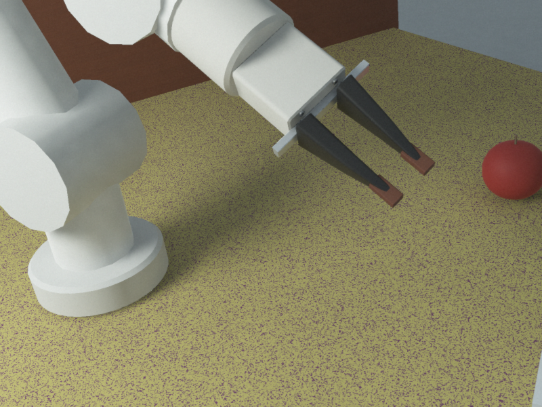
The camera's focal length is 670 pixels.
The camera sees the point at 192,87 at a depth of 115.5 cm.
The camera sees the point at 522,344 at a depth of 52.5 cm.
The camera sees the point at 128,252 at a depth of 65.1 cm.
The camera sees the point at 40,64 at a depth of 56.9 cm.
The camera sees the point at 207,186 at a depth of 82.7 cm.
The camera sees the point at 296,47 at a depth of 48.7 cm.
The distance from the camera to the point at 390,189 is 45.9 cm.
